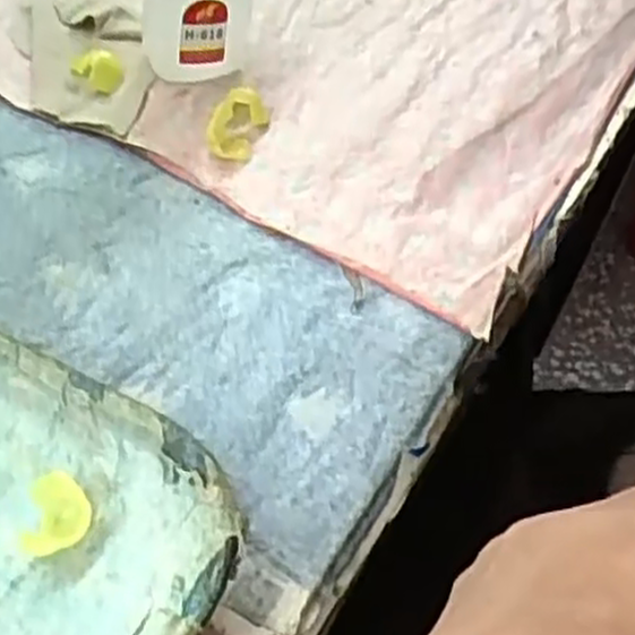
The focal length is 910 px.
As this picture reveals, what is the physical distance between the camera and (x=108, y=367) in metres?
0.298

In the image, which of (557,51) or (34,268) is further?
(557,51)

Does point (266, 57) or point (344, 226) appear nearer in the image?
point (344, 226)

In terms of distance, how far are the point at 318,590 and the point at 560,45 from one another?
10.96 inches

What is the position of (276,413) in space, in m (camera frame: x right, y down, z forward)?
(-0.013, 0.031, 0.293)

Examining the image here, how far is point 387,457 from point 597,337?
96.1 cm

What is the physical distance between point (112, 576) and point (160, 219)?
0.463 feet

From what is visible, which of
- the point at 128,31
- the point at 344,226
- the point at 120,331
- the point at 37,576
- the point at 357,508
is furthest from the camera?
the point at 128,31

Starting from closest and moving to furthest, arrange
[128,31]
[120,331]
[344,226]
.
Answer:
[120,331], [344,226], [128,31]

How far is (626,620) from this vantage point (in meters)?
0.159

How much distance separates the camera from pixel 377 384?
30.3 cm

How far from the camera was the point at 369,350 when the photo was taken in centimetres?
31.2

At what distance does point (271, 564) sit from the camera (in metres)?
0.265

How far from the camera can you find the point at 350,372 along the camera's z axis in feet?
0.999

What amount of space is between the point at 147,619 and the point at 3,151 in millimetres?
200

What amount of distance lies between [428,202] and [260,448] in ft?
0.418

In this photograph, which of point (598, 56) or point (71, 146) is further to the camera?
point (598, 56)

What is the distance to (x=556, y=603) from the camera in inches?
6.44

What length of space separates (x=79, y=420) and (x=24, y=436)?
0.063 feet

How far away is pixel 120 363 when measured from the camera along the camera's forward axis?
0.299 m

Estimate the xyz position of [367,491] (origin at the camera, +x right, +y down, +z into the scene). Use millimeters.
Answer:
(15, 54, 281)

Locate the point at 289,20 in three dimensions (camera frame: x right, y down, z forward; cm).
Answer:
(-1.3, -13.9, 42.4)

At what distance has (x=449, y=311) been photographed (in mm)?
325
